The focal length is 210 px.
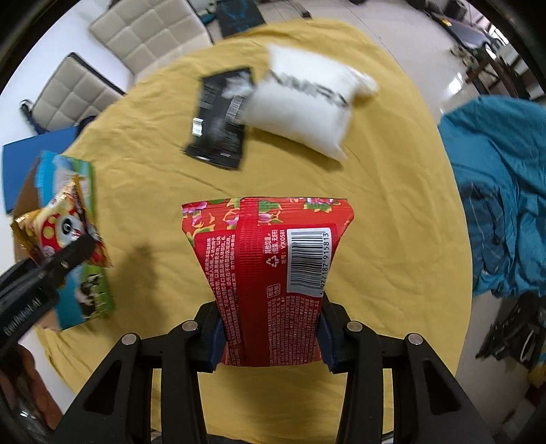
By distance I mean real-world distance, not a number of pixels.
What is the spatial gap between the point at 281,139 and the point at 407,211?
14.6 centimetres

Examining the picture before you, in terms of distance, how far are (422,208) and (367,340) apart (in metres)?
0.167

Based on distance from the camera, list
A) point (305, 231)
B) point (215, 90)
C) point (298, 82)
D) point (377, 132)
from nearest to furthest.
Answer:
point (305, 231) < point (298, 82) < point (377, 132) < point (215, 90)

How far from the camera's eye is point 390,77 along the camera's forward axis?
0.175m

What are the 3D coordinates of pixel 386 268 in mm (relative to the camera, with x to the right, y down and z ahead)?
(109, 35, 175)

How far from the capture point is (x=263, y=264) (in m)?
0.080

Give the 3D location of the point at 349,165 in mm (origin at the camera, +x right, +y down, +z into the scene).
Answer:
(76, -64, 186)

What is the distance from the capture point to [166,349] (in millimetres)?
62

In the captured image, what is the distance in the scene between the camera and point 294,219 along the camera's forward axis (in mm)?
85

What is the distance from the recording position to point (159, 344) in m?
0.068

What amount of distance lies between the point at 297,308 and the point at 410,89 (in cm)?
28.4

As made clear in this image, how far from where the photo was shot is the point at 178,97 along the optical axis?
0.231 metres

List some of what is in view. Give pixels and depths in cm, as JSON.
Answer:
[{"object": "round table", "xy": [392, 222], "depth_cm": 17.5}, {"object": "red flowered snack bag", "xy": [270, 270], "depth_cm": 8.1}]

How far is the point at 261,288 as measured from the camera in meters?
0.083

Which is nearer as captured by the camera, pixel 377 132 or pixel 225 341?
pixel 225 341

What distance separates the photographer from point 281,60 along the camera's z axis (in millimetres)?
152

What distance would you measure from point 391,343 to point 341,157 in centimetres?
16.8

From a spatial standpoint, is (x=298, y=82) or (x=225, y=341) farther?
(x=298, y=82)
